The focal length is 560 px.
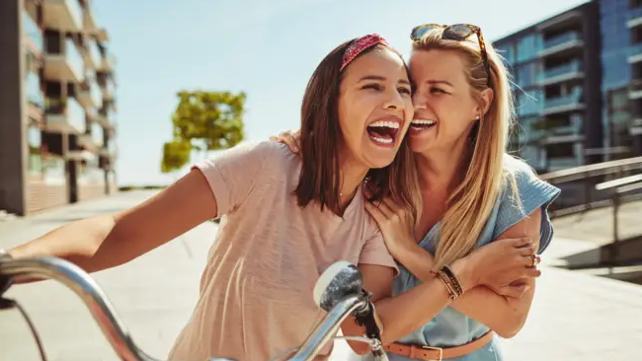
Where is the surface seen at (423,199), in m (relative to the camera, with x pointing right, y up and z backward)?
(0.38, -0.07, -2.09)

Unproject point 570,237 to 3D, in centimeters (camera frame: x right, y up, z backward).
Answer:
(532, -121, -1207)

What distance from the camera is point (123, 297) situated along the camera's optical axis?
702 cm

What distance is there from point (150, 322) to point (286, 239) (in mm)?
4768

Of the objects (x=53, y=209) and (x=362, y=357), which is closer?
(x=362, y=357)

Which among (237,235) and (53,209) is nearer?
(237,235)

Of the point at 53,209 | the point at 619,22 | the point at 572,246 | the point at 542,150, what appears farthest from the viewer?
the point at 542,150

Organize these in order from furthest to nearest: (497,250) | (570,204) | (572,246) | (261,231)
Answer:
(570,204)
(572,246)
(497,250)
(261,231)

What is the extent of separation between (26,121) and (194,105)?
1510 cm

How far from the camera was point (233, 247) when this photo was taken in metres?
1.51

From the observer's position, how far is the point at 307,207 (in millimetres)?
1565

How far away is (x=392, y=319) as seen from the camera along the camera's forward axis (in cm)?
163

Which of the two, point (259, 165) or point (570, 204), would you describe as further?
point (570, 204)

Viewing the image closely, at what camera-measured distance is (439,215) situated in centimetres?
207

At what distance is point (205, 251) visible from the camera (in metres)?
11.6

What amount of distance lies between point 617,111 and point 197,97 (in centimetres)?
3510

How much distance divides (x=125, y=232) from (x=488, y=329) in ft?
4.21

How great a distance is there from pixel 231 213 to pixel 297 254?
0.69 feet

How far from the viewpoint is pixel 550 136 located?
55.8 m

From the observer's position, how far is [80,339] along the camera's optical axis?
5051mm

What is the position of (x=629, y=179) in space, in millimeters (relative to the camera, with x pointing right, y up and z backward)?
(5136, 25, -9426)

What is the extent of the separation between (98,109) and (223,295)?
67.5 meters

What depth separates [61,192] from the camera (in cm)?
3301
